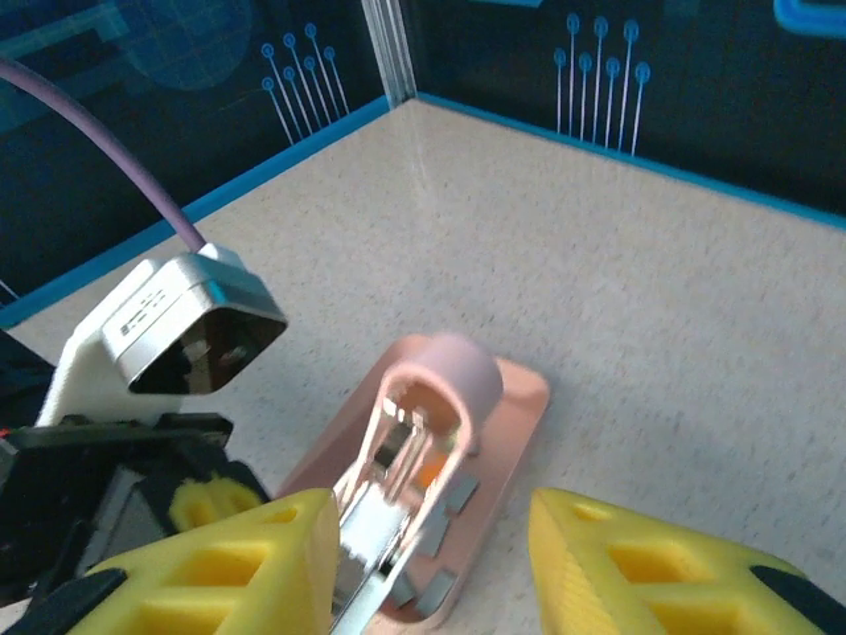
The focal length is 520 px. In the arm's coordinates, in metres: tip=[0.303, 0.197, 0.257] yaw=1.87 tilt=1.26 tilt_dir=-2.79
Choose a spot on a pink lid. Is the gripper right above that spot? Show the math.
Pink lid: at (450, 364)
Where the gripper would land: below the image
Gap right in the image ≈ 0.005 m
Gap up in the image ≈ 0.028 m
Image right, in the arm's axes = (cos(yaw), sin(yaw)) = (cos(1.87), sin(1.87)) = (-0.295, 0.956)
Image up, in the arm's axes = (-sin(yaw), cos(yaw)) = (-0.956, -0.295)
Move = gap right × image right + gap up × image up = 0.005 × (-0.295, 0.956) + 0.028 × (-0.956, -0.295) = (-0.028, -0.003) m
Goal = tip + move = (0.303, 0.197) + (-0.028, -0.003) = (0.275, 0.194) m
Distance to move = √((-0.028)² + (-0.003)²) = 0.028 m
Lined up (within 0.02 m)? 0.028 ≥ 0.02, so no
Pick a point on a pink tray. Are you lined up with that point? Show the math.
Pink tray: at (522, 398)
Where the gripper would land: below the image
Gap right in the image ≈ 0.031 m
Gap up in the image ≈ 0.191 m
Image right, in the arm's axes = (cos(yaw), sin(yaw)) = (cos(1.87), sin(1.87)) = (-0.295, 0.956)
Image up, in the arm's axes = (-sin(yaw), cos(yaw)) = (-0.956, -0.295)
Move = gap right × image right + gap up × image up = 0.031 × (-0.295, 0.956) + 0.191 × (-0.956, -0.295) = (-0.192, -0.027) m
Goal = tip + move = (0.303, 0.197) + (-0.192, -0.027) = (0.111, 0.170) m
Distance to move = √((-0.192)² + (-0.027)²) = 0.194 m
Lined up (within 0.02 m)? 0.194 ≥ 0.02, so no
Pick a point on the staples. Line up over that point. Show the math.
Staples: at (459, 496)
Where the gripper would land: below the image
Gap right in the image ≈ -0.021 m
Gap up in the image ≈ 0.124 m
Image right, in the arm's axes = (cos(yaw), sin(yaw)) = (cos(1.87), sin(1.87)) = (-0.295, 0.956)
Image up, in the arm's axes = (-sin(yaw), cos(yaw)) = (-0.956, -0.295)
Move = gap right × image right + gap up × image up = -0.021 × (-0.295, 0.956) + 0.124 × (-0.956, -0.295) = (-0.112, -0.057) m
Goal = tip + move = (0.303, 0.197) + (-0.112, -0.057) = (0.191, 0.140) m
Distance to move = √((-0.112)² + (-0.057)²) = 0.126 m
Lined up before the move (within 0.02 m)? 0.126 ≥ 0.02, so no
